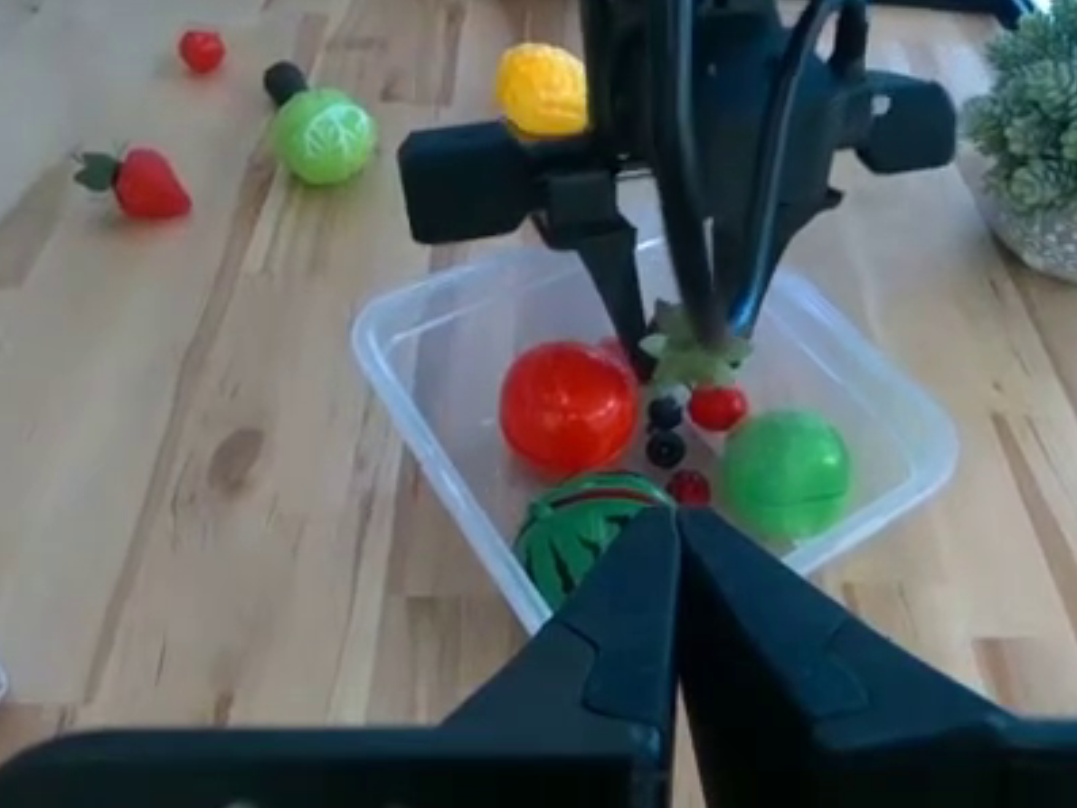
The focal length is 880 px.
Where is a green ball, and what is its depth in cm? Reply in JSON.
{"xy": [785, 456], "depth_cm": 30.4}
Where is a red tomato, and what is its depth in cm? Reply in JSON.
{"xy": [568, 391], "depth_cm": 32.6}
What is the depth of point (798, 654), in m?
0.067
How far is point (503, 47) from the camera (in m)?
0.581
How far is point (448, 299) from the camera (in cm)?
35.3
